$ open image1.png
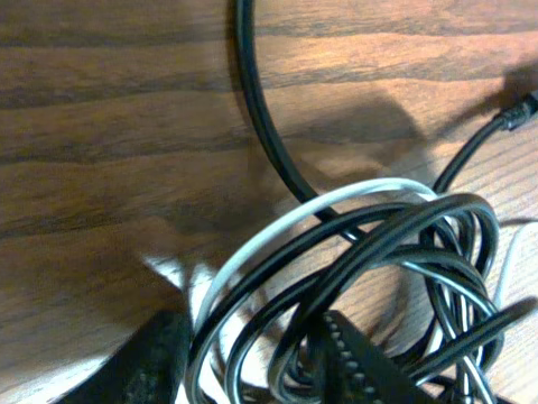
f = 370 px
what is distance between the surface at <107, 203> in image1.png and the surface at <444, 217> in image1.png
About 9 centimetres apart.
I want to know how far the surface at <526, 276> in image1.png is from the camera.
That's 19 centimetres.
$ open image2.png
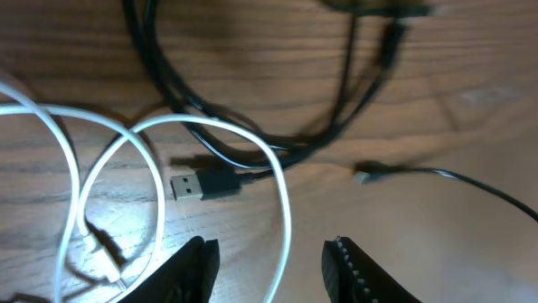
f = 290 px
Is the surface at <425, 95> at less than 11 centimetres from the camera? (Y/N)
N
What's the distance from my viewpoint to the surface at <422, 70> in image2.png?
That's 21 centimetres.
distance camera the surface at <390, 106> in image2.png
Approximately 21 centimetres.
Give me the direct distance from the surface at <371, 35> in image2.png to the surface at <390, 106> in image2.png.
The distance is about 5 centimetres.
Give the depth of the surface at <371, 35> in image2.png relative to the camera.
Roughly 19 centimetres.
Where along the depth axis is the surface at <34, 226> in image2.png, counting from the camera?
Around 13 centimetres.
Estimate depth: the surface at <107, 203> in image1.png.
It's roughly 8 centimetres from the lens.
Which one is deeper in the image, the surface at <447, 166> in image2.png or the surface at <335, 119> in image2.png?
Farther: the surface at <447, 166> in image2.png
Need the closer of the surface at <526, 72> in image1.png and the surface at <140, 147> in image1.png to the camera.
The surface at <140, 147> in image1.png, it seems.
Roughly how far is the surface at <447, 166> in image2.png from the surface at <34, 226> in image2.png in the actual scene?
Straight line: 29 centimetres.
